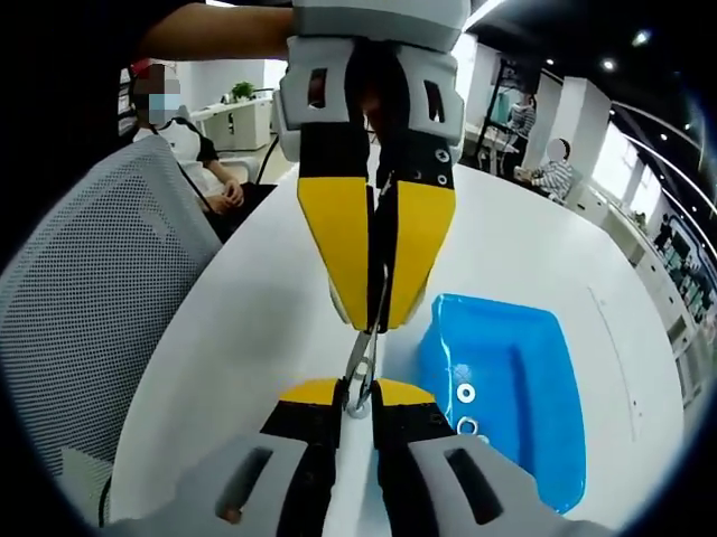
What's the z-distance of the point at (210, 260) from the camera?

23 centimeters

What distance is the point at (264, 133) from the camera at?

274 centimeters

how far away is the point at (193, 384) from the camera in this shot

13 centimeters

